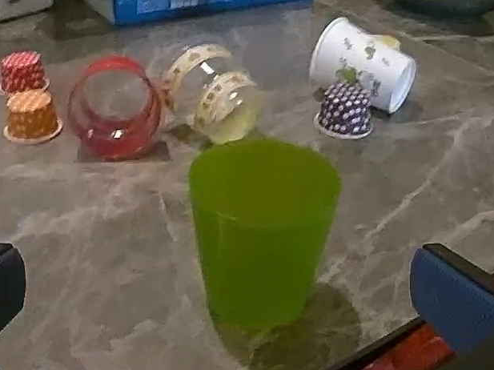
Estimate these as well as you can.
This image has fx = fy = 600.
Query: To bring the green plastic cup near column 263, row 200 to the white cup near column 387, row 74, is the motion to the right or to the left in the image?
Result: Right.
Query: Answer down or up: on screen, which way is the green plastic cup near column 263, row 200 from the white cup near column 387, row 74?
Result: Down.
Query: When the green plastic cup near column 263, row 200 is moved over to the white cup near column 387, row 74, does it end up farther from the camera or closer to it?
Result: Farther.
